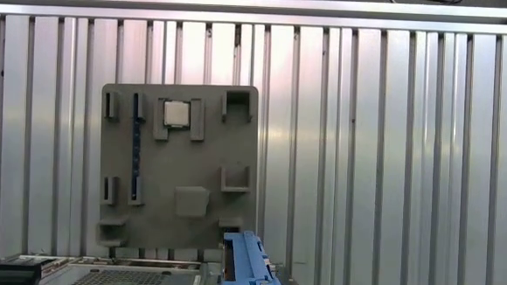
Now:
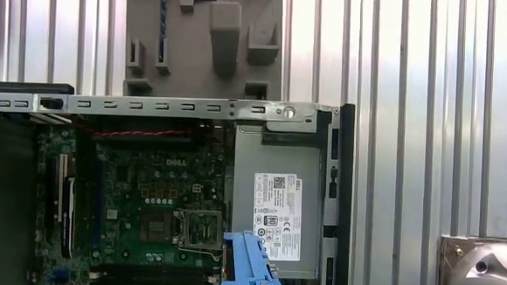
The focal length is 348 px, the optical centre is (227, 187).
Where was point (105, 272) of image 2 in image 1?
out of view
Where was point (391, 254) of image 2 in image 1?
out of view
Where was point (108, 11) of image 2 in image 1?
[83, 140]
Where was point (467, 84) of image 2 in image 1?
[443, 209]
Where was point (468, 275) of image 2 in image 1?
out of view
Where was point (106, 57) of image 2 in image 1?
[81, 186]
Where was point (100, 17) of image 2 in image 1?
[75, 146]
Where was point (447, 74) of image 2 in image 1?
[423, 200]
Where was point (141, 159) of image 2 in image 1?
out of view
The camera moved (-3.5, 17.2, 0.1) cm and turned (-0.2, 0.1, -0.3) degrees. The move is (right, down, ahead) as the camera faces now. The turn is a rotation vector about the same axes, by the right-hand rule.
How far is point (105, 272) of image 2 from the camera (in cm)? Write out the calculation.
Same point in image 1: out of view, so can't triangulate
Estimated depth ≈ 44.2 cm
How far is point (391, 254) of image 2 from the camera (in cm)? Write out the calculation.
Same point in image 1: out of view, so can't triangulate
Estimated depth ≈ 47.2 cm
